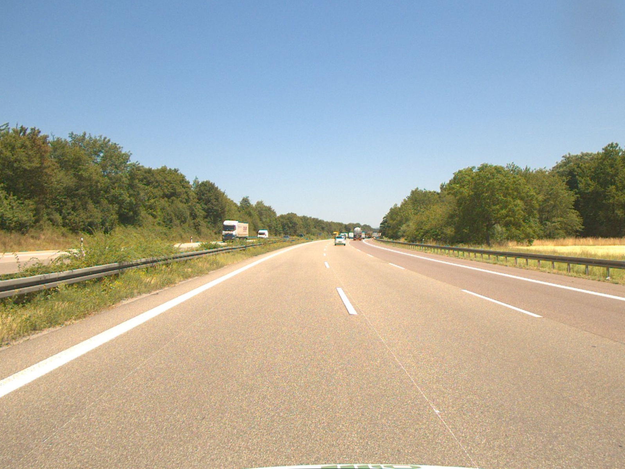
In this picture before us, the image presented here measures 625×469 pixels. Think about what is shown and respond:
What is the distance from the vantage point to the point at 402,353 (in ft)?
27.7

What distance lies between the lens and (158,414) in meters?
5.51

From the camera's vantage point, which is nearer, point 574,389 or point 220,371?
point 574,389

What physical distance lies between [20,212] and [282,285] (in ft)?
158

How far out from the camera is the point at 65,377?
6779 millimetres

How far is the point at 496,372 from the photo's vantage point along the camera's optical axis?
721 cm

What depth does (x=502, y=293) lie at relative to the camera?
58.9 feet

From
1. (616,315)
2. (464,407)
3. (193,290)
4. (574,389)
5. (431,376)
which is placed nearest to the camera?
(464,407)

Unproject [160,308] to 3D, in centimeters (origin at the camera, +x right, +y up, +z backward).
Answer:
(-317, -148, -1335)

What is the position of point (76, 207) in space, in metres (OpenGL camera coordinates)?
(-27.22, 2.99, -74.01)

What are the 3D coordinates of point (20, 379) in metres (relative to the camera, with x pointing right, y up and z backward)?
(-3.09, -1.47, -6.83)

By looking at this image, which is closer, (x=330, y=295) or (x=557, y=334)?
(x=557, y=334)

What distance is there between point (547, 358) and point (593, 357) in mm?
641

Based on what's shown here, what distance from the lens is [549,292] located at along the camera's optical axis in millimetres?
18599

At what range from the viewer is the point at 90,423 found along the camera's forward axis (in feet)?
17.1

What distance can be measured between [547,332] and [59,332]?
7.89 m

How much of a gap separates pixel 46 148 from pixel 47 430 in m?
64.8

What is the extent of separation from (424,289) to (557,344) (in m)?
9.61

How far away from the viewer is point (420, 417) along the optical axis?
542cm

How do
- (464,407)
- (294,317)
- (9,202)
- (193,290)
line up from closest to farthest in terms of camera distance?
(464,407), (294,317), (193,290), (9,202)

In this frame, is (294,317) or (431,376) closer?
(431,376)

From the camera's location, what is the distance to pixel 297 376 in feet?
23.1

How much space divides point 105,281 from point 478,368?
12012 mm
